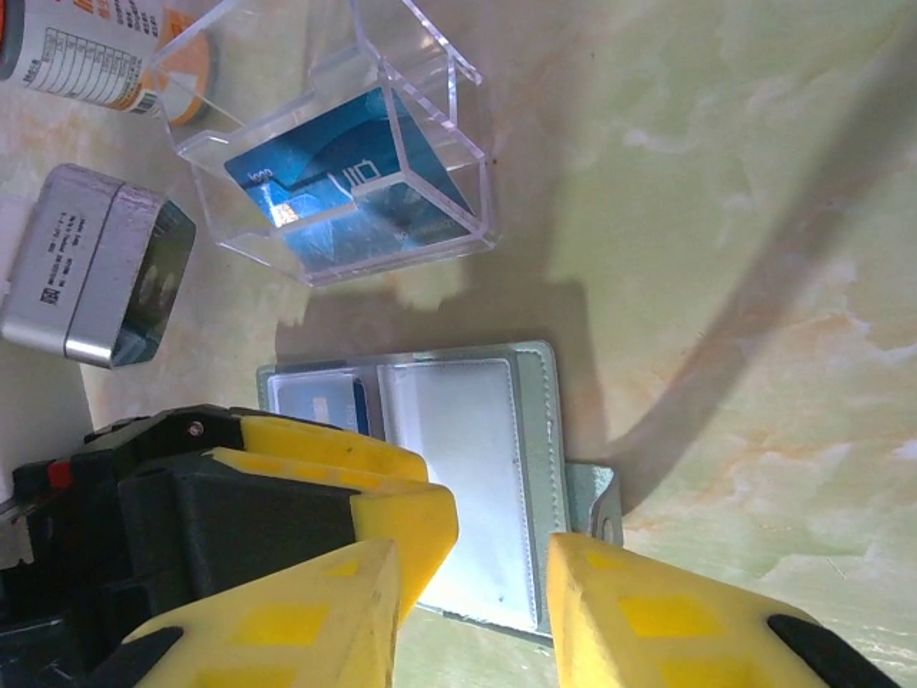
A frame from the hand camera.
With the gripper not moving, is it right or left that the blue credit card at (333, 404) must go in the image to align with it?
Answer: right
Should the robot shift its gripper right or left to close the space between the gripper and the small grey tin at (93, 265)?
Answer: left
does moving the small grey tin at (93, 265) to the blue credit card at (333, 404) mean bringing it closer to the camera or farther from the camera?
Answer: farther
Image-space vertical direction needed to move the small grey tin at (93, 265) onto the blue credit card at (333, 404): up or down?
Answer: down
